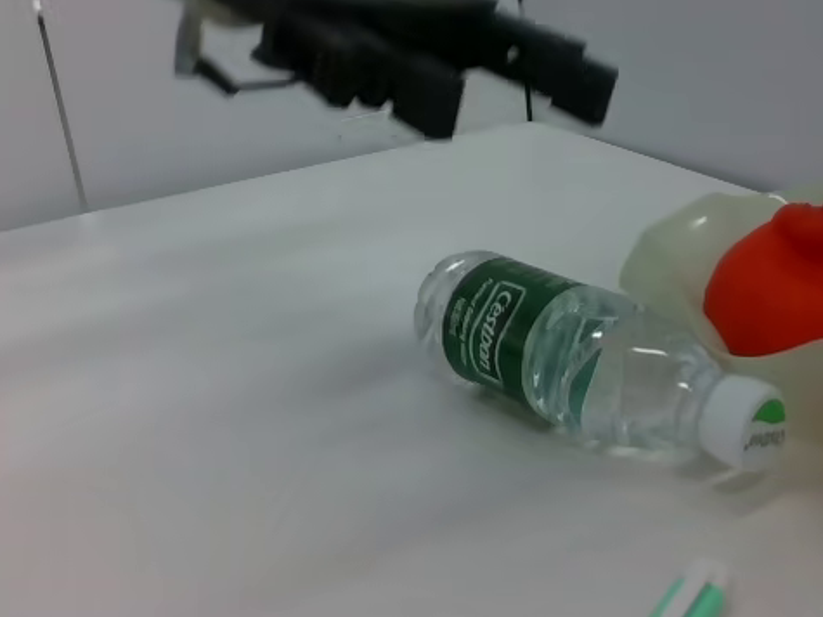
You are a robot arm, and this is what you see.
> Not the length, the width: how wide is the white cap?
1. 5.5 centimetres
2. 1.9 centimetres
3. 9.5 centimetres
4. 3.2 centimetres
4. 3.2 centimetres
